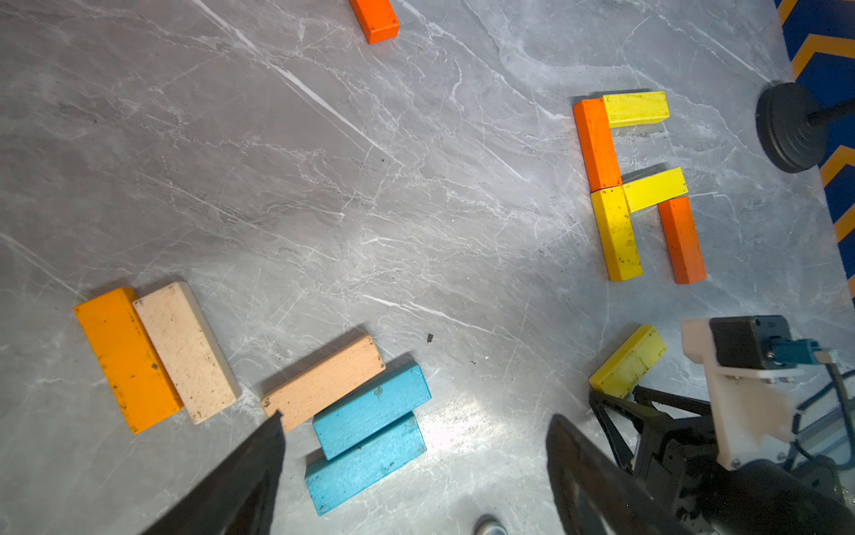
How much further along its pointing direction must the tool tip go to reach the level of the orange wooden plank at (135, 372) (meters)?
0.083m
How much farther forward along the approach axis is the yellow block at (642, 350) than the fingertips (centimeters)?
17.1cm
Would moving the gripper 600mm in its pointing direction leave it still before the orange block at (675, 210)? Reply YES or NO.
NO
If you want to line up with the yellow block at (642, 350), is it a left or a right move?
right
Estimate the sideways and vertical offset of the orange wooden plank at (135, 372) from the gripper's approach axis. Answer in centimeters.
18.7cm to the left, 6.1cm down
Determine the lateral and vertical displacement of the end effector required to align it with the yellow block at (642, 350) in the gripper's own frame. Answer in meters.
0.229m to the right, 0.123m down
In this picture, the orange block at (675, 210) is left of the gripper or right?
right
